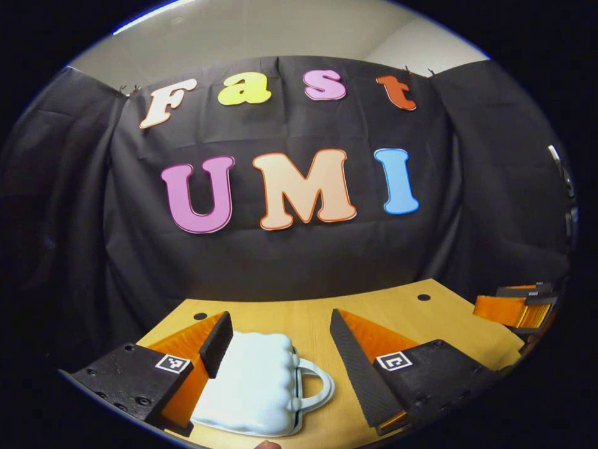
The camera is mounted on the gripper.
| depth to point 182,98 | 23.9 in |
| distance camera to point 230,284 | 28.5 in |
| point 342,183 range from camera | 27.0 in |
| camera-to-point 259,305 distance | 27.8 in |
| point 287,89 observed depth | 25.3 in |
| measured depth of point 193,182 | 25.5 in |
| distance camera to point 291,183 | 26.5 in |
